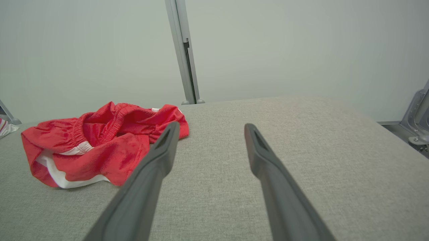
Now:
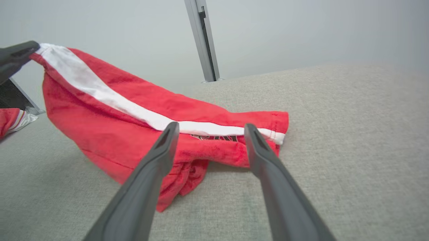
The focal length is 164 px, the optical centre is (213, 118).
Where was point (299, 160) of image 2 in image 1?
[248, 172]
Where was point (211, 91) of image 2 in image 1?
[189, 114]
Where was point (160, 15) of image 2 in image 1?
[148, 42]
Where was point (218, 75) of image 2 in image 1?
[198, 97]
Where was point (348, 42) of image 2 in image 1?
[307, 77]
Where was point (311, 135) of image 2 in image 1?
hidden
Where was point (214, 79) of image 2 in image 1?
[195, 101]
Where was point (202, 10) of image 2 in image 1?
[186, 41]
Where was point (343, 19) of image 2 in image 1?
[302, 59]
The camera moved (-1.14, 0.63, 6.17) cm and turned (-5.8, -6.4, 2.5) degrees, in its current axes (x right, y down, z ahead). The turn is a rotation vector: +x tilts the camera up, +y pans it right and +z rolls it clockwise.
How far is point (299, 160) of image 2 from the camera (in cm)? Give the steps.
Same point in image 1: (248, 172)
Lens distortion: small
Corrected for the turn = (248, 172) rotated by (5.8, 6.4, -2.5) degrees = (268, 154)
Shift in x = 268 - 299 = -31 px
Pixels from centre = 268 - 213 = 55 px
Depth = (focal length * move right - pixels from centre * move ahead) / shift = (164 * (-1.14) - 55 * 6.17) / (-31) = (-186.96 - 339.35) / (-31) = -526.31 / (-31) = 17.0 cm
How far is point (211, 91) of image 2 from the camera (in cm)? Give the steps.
Same point in image 1: (189, 114)
Lens distortion: small
Corrected for the turn = (189, 114) rotated by (5.8, 6.4, -2.5) degrees = (207, 98)
Shift in y = 98 - 91 = 7 px, too small to triangulate
Depth ~ 32.9 cm
